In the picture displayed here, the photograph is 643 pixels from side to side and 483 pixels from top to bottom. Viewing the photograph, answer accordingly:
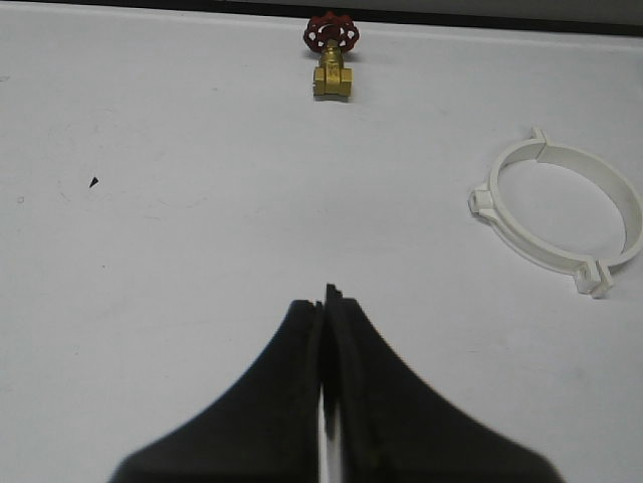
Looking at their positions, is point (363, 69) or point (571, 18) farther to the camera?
point (571, 18)

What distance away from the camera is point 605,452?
0.983ft

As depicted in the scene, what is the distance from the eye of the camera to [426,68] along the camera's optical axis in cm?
49.6

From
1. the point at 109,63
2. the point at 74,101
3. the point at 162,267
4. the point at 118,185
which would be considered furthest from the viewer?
the point at 109,63

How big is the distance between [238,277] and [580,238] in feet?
0.878

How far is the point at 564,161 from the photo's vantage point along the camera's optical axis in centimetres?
43.6

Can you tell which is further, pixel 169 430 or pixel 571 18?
pixel 571 18

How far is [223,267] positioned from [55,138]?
7.29 inches

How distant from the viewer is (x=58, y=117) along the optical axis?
0.417 meters

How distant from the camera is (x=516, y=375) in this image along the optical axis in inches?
12.71

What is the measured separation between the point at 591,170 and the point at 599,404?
20.3cm

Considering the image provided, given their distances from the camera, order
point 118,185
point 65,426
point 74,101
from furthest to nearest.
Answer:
1. point 74,101
2. point 118,185
3. point 65,426

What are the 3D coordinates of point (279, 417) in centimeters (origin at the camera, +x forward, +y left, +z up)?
(7.1, 0.6, -2.8)

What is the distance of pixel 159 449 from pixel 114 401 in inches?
10.46

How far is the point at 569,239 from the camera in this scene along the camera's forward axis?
0.390 m

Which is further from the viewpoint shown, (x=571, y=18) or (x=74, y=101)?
(x=571, y=18)

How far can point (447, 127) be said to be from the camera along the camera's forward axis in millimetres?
451

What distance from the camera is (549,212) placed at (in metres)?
0.405

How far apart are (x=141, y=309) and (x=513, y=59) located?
16.96 inches

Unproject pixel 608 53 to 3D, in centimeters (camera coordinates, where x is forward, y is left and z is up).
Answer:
(53.1, -30.6, 17.7)

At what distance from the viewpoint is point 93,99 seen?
1.419 feet

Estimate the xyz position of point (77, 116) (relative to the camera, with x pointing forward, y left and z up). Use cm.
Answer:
(41.9, 20.6, 8.7)

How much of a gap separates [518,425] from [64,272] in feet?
1.020
